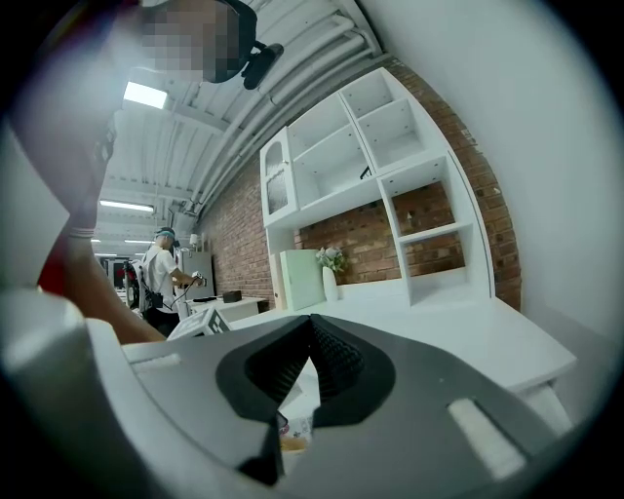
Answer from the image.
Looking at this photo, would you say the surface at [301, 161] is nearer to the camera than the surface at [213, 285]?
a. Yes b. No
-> a. Yes
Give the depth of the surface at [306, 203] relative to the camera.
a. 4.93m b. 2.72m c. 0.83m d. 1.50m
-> c. 0.83m
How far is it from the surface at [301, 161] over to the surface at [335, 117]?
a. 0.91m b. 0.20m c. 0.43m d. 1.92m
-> c. 0.43m
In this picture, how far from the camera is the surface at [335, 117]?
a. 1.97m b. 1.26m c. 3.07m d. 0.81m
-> d. 0.81m
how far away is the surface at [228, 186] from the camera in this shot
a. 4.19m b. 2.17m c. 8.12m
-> b. 2.17m
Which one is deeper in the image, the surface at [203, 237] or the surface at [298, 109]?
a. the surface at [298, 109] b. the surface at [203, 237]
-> b. the surface at [203, 237]
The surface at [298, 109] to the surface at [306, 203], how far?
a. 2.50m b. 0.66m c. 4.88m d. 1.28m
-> d. 1.28m
